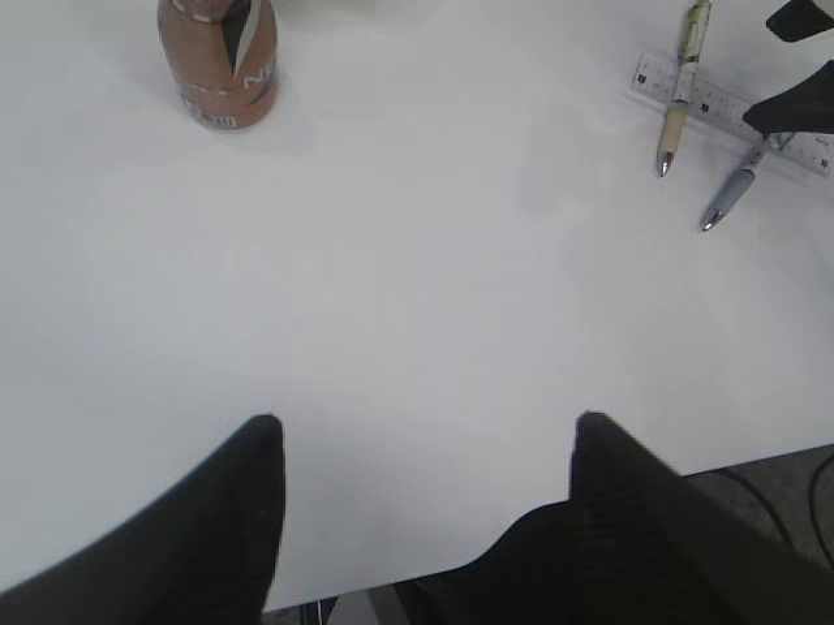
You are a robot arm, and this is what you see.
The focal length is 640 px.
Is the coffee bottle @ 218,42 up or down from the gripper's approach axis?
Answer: It's up in the gripper's frame.
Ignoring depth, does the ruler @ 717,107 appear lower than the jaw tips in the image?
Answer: No.
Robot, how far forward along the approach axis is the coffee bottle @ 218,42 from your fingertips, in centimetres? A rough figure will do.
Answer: Looks like 22 cm.
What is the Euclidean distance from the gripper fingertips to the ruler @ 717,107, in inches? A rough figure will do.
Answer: Close to 18 in.
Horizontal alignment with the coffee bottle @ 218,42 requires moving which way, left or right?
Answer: Left, no doubt.
